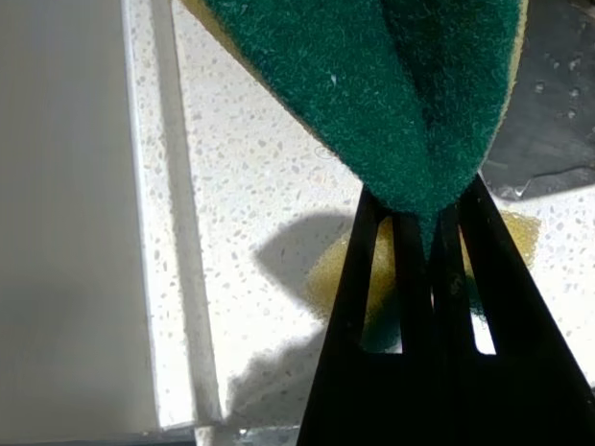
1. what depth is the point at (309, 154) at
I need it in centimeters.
Around 35.4 cm.
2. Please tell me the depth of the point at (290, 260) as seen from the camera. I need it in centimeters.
Around 33.3 cm.
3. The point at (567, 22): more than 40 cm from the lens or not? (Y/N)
Y.
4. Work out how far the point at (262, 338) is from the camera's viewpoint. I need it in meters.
Around 0.322 m.
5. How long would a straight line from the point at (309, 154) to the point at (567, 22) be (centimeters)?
Around 40.9 cm.
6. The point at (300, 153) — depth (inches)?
Around 14.0 in.
